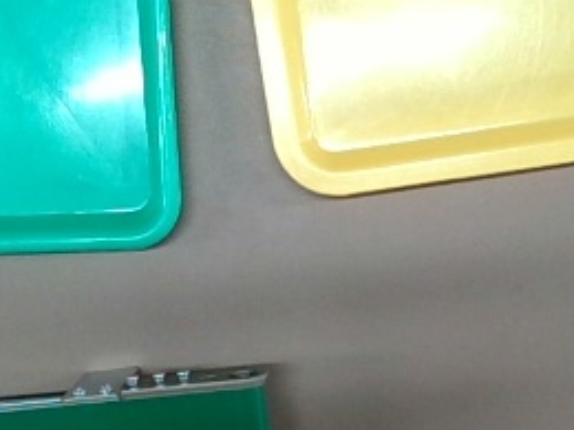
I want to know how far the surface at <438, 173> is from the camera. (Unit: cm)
About 50.5 centimeters
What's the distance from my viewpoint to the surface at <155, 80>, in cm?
About 51.2 centimeters
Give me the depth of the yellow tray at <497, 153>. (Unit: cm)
About 50.4 centimeters
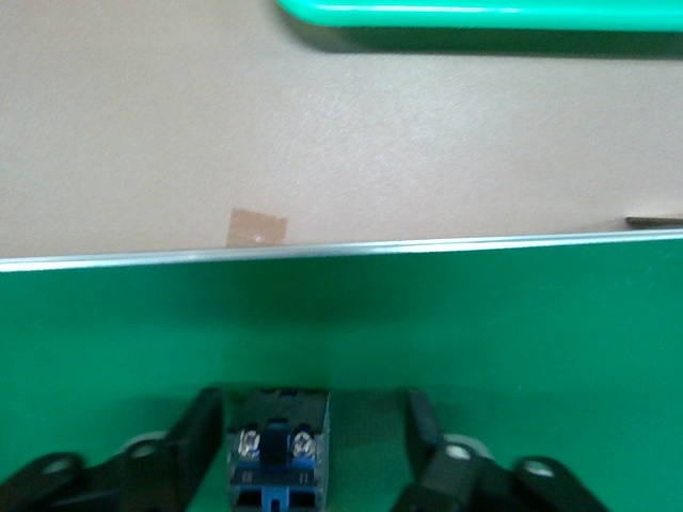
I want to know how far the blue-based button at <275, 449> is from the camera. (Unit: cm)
About 13.3 centimeters
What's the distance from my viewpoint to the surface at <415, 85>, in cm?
About 20.2 centimeters
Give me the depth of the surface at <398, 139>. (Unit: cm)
About 20.6 centimeters
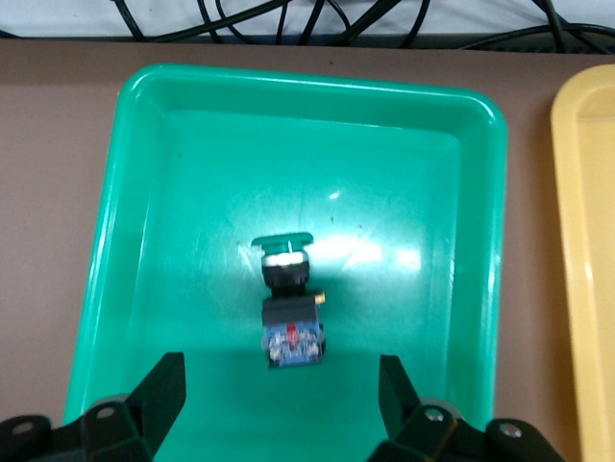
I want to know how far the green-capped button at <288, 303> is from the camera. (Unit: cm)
About 21.8 centimeters
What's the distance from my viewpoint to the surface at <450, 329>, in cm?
About 24.3 centimeters
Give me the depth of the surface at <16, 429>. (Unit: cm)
About 9.8 centimeters
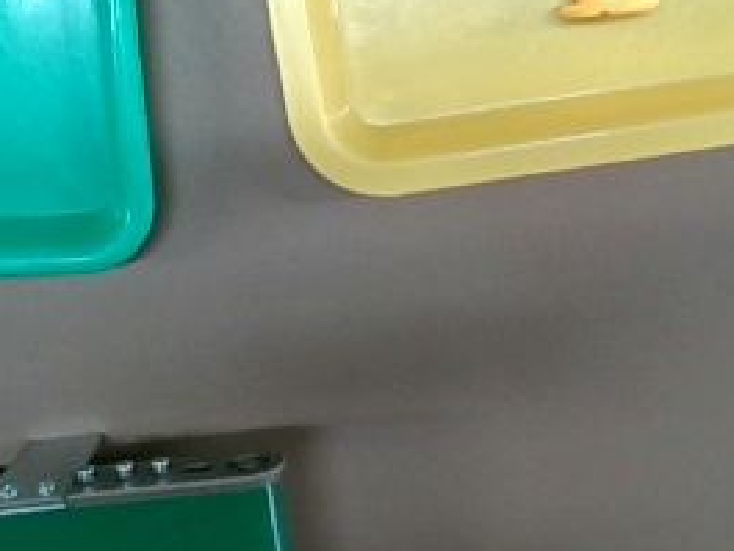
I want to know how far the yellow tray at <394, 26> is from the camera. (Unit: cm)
About 43.1 centimeters
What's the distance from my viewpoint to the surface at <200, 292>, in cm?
About 46.0 centimeters
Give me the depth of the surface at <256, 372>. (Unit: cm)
About 46.8 centimeters
